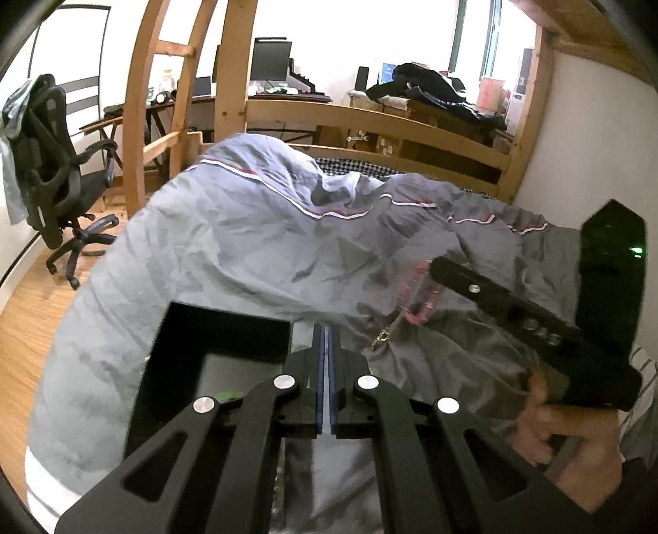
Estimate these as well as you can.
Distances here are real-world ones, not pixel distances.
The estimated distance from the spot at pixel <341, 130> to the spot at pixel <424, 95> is 103 centimeters.
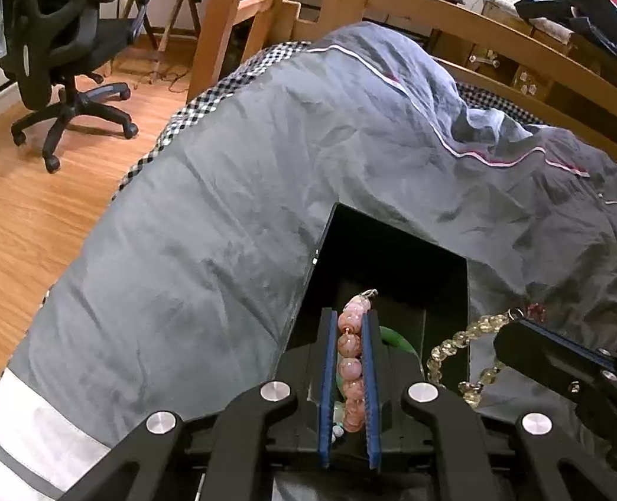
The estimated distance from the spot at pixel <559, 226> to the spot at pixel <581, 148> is 28 centimeters.
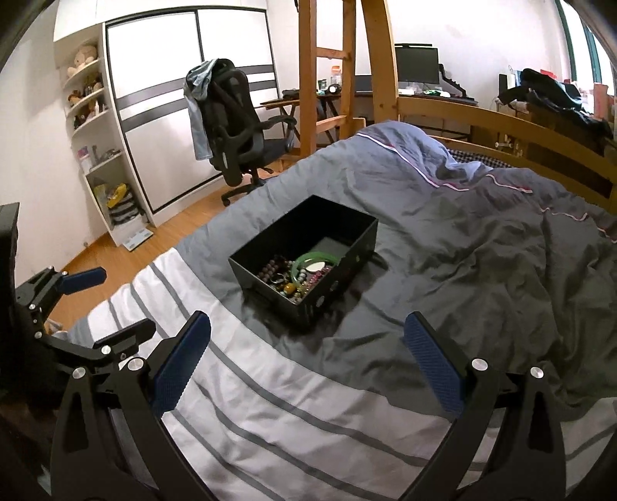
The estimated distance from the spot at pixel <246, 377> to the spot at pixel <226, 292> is 13 centimeters.
